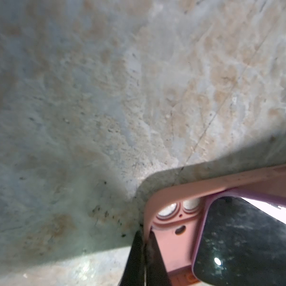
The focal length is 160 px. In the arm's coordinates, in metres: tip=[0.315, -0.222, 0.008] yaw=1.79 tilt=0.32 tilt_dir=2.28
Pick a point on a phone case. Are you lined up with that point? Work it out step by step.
Phone case: pixel (241, 183)
Going straight down, the gripper lands at: (141, 236)
Offset right in the image ≈ 0.056 m
Offset up in the image ≈ 0.031 m
Image right, in the arm's axes = (cos(yaw), sin(yaw)) = (cos(1.79), sin(1.79)) = (-0.217, 0.976)
Image up, in the arm's axes = (-sin(yaw), cos(yaw)) = (-0.976, -0.217)
Move = offset right * image right + offset up * image up = 0.056 * (-0.217, 0.976) + 0.031 * (-0.976, -0.217) = (-0.042, 0.048) m
Target = tip + move = (0.315, -0.222) + (-0.042, 0.048) = (0.273, -0.174) m
Length of the move = sqrt((-0.042)^2 + 0.048^2) = 0.064 m
Lined up (within 0.02 m)? 0.064 >= 0.02, so no
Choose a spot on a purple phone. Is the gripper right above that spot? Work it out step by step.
Purple phone: pixel (266, 242)
Going straight down, the gripper lands at: (141, 236)
Offset right in the image ≈ 0.065 m
Offset up in the image ≈ 0.002 m
Image right, in the arm's axes = (cos(yaw), sin(yaw)) = (cos(1.79), sin(1.79)) = (-0.217, 0.976)
Image up, in the arm's axes = (-sin(yaw), cos(yaw)) = (-0.976, -0.217)
Move = offset right * image right + offset up * image up = 0.065 * (-0.217, 0.976) + 0.002 * (-0.976, -0.217) = (-0.016, 0.063) m
Target = tip + move = (0.315, -0.222) + (-0.016, 0.063) = (0.299, -0.159) m
Length of the move = sqrt((-0.016)^2 + 0.063^2) = 0.065 m
Lined up (within 0.02 m)? 0.065 >= 0.02, so no
